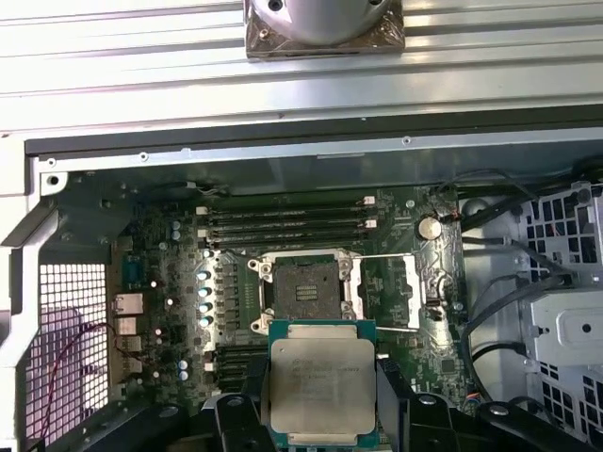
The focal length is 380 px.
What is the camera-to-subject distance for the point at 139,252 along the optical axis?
0.341 meters

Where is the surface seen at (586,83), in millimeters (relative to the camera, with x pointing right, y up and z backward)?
(273, 140, -352)

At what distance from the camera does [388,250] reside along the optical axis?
13.29 inches

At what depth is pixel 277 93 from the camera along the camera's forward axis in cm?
37.5

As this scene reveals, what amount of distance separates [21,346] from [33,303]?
0.077 ft

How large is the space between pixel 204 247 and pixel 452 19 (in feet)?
1.073

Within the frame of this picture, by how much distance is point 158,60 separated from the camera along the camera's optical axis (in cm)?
38.0

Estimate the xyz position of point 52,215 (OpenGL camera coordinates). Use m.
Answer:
(-0.141, 0.009, -0.212)

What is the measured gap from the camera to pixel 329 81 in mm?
374

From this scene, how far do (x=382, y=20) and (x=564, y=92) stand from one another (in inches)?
7.37

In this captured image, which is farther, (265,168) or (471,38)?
(471,38)

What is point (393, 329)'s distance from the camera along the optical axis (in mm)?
331

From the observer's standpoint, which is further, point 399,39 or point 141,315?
point 399,39

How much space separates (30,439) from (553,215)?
0.396 meters

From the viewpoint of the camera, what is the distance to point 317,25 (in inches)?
13.55

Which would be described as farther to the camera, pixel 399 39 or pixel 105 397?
pixel 399 39

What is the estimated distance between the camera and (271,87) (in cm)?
37.6
